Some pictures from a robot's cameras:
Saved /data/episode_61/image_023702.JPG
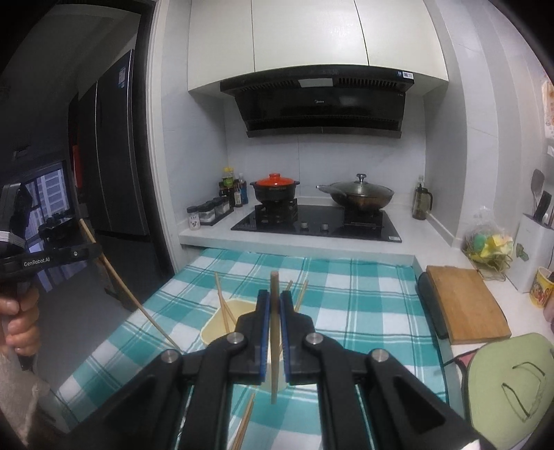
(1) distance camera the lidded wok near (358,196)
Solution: 81.3 cm.
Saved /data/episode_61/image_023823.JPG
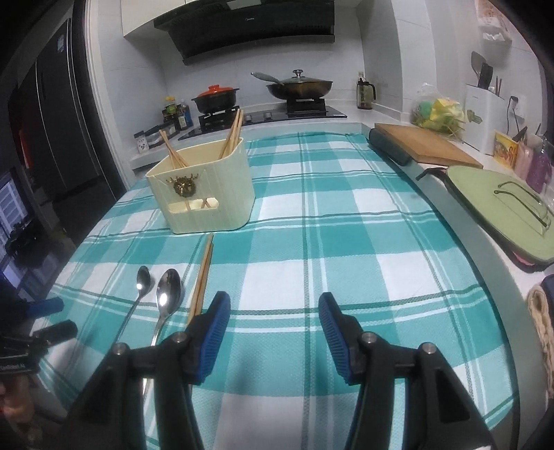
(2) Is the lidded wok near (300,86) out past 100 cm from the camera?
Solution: no
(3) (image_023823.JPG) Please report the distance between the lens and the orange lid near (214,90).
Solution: It's roughly 83.3 cm from the lens.
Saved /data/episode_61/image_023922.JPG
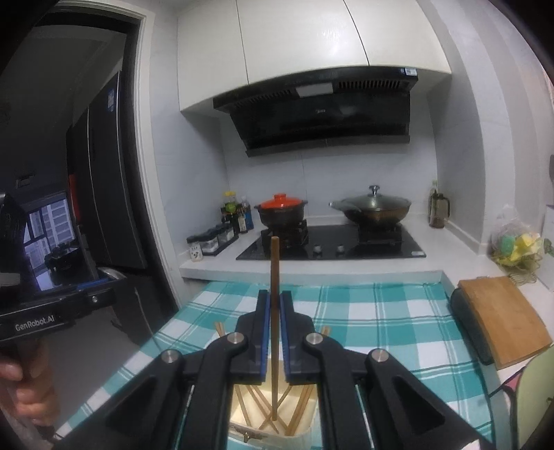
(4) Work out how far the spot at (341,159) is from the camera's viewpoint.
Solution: Estimated at 105.1 cm.
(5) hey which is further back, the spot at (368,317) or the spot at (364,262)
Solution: I'd go with the spot at (364,262).
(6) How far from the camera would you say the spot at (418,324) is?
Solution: Around 42.0 cm.
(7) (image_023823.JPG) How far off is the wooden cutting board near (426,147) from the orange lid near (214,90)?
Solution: ~95.2 cm
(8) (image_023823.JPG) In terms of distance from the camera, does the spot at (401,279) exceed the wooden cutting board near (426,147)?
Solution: no
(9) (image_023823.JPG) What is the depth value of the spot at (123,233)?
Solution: I'd estimate 41.0 cm.
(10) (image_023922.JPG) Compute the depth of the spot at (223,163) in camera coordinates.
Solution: Around 123.5 cm.
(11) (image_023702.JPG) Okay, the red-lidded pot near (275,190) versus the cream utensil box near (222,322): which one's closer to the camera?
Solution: Going with the cream utensil box.
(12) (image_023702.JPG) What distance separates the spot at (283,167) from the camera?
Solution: Around 126.4 cm.
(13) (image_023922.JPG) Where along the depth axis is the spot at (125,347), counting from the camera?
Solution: Somewhere near 135.4 cm.
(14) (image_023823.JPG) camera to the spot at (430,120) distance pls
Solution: The spot at (430,120) sits about 53.1 cm away.
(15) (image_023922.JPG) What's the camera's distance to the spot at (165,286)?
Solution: Roughly 86.0 cm.
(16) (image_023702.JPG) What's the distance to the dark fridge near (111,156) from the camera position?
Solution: Approximately 85.6 cm.
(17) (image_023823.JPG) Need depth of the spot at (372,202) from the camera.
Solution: Looks like 36.0 cm.
